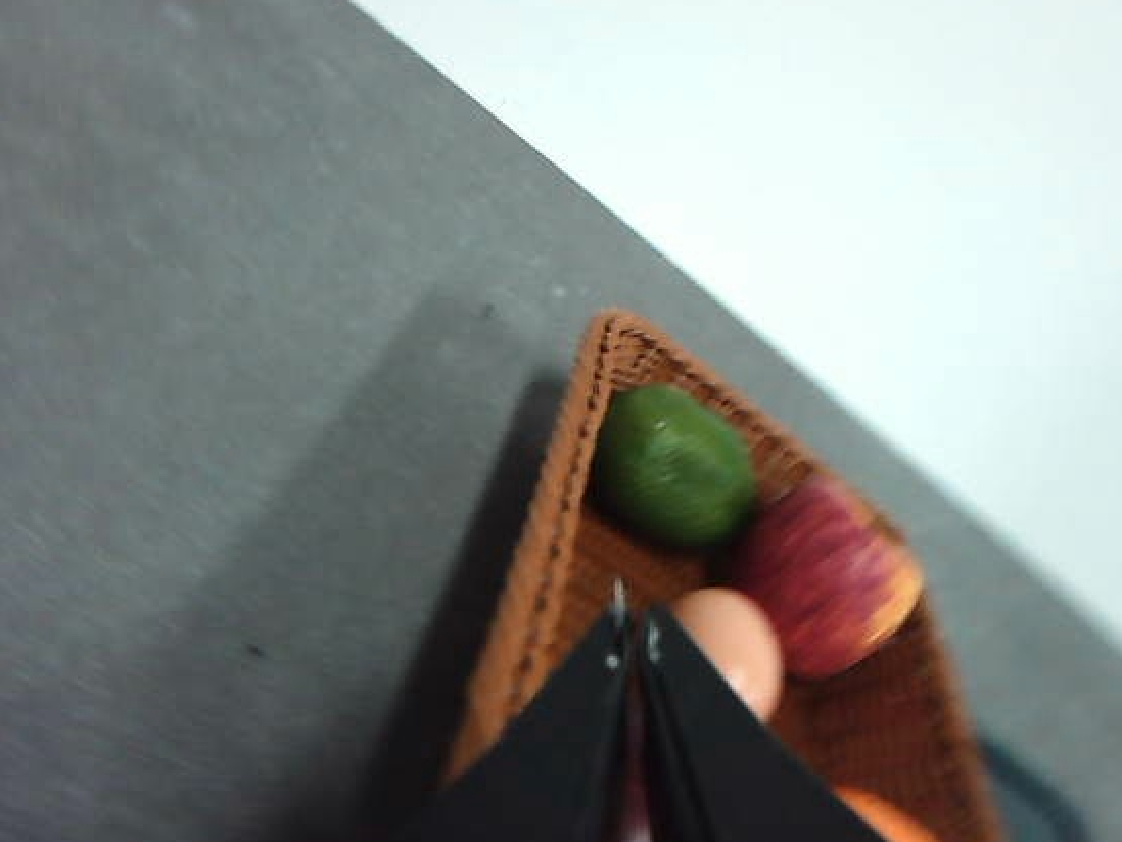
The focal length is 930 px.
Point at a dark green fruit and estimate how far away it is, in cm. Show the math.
Position in the image: (673, 475)
Endpoints: (642, 534), (704, 410)
Apparent size = √((704 - 642)² + (534 - 410)²) = 139 px
True size ≈ 5.7 cm
Depth = focal length × true size / apparent size = 930 × 5.7 / 139 = 38.1 cm
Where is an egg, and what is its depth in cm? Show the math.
Position in the image: (724, 620)
Endpoints: (700, 589), (779, 691)
Apparent size = √((779 - 700)² + (691 - 589)²) = 129 px
True size ≈ 4.4 cm
Depth = focal length × true size / apparent size = 930 × 4.4 / 129 = 31.7 cm
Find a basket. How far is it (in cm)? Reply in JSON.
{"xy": [883, 726], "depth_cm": 36.6}
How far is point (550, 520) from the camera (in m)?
0.260
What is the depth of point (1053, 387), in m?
0.781
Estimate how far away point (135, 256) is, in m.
0.324
